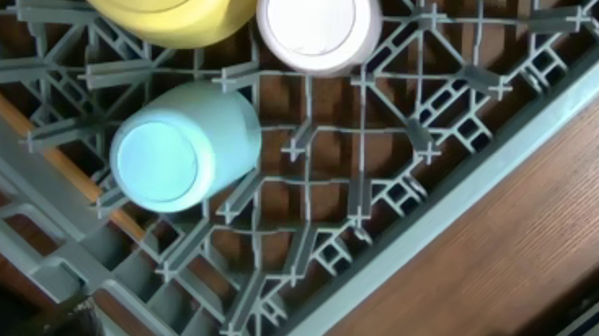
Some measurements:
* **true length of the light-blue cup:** 9.6 centimetres
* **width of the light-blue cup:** 6.0 centimetres
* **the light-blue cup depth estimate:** 27.8 centimetres
